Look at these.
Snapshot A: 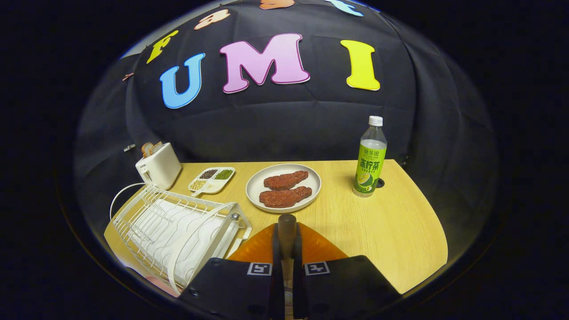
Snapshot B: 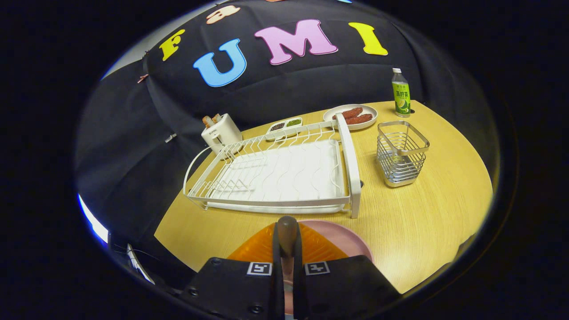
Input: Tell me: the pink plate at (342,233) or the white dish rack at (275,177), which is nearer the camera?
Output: pink plate
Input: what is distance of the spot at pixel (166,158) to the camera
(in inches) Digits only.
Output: 30.0
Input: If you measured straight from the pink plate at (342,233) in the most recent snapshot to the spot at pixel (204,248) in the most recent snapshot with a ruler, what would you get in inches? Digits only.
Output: 12.8
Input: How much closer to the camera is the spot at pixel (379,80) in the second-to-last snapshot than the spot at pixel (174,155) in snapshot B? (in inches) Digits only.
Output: 16.4
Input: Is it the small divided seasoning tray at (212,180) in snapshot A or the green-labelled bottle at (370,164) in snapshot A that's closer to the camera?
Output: green-labelled bottle
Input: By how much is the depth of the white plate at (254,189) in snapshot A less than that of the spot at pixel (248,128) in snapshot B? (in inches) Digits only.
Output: 16.6
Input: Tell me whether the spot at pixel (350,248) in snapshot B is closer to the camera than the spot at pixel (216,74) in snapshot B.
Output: yes
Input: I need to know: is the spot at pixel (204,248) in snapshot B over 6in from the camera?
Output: yes
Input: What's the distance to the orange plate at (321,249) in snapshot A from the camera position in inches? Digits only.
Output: 3.6
